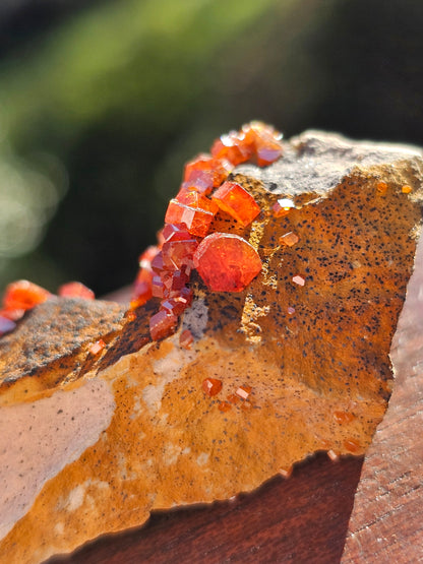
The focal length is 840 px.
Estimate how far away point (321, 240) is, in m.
0.073
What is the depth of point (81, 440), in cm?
7.4
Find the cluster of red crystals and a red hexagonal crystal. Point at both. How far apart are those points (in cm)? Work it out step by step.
Cluster of red crystals: at (196, 228), depth ≈ 7.2 cm
Red hexagonal crystal: at (227, 262), depth ≈ 6.9 cm
Difference across the image ≈ 0.4 cm
Depth difference = 7.2 - 6.9 = 0.3 cm
Distance = √(difference across the image² + depth difference²) = √(0.4² + 0.3²) = 0.5 cm
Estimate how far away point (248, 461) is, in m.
0.076
